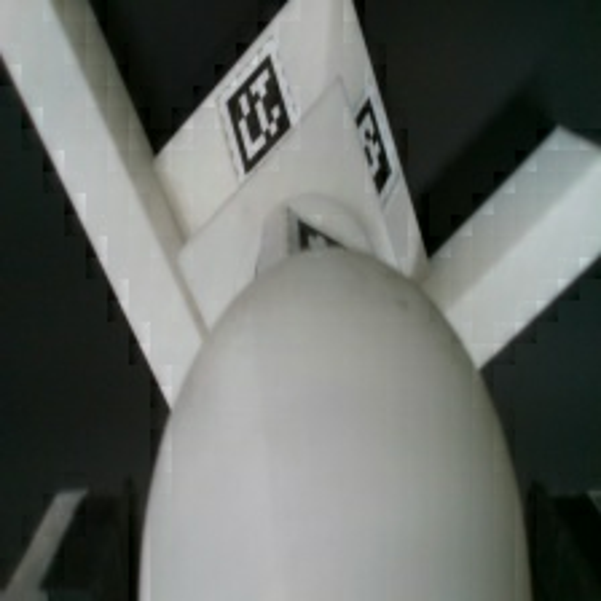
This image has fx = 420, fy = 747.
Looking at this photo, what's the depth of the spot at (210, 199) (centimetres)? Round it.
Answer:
17
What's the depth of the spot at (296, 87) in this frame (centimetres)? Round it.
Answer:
16
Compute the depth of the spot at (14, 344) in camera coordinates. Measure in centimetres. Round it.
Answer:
19
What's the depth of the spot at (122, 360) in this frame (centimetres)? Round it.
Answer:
20
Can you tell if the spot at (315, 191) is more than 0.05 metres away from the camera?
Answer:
Yes.
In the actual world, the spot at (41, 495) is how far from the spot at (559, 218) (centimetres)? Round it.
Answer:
24
